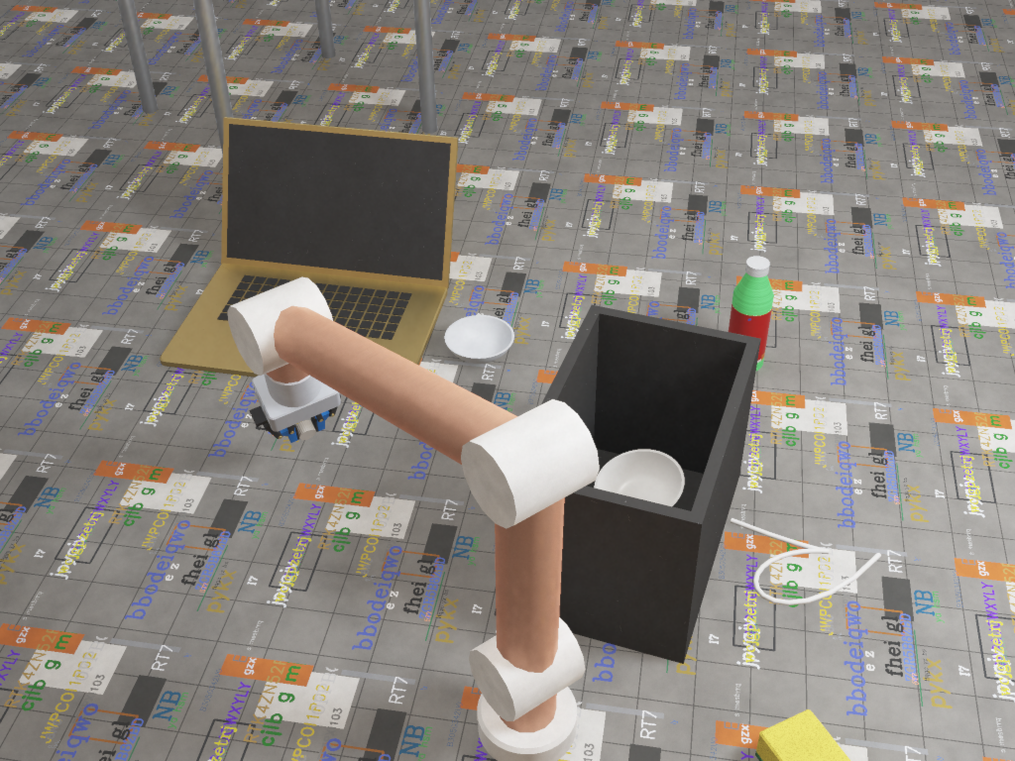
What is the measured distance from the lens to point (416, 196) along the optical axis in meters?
1.773

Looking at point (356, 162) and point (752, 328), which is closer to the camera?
point (752, 328)

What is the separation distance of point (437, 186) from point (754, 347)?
0.614 meters

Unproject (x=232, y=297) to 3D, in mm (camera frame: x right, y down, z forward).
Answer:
(-408, -123, 1784)

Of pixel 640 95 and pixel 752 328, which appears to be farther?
pixel 640 95

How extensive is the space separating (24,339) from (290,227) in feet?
1.367

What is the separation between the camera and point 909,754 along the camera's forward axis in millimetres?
1204

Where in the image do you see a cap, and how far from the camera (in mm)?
[305, 430], 1446 mm

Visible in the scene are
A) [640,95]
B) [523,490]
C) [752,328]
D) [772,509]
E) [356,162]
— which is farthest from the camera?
[640,95]

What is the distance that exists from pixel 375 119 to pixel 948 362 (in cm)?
111.5

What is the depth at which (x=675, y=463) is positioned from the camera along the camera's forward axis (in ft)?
4.521

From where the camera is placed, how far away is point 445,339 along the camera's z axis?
1.674 metres

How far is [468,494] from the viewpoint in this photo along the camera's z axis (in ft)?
4.878

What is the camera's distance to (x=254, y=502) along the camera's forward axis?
148.2 cm

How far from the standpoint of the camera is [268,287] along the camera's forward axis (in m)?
1.801

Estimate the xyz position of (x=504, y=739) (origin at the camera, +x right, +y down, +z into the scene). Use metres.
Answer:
(-0.003, 0.354, 1.184)

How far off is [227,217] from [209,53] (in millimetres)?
254

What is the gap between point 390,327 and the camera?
172.4 centimetres
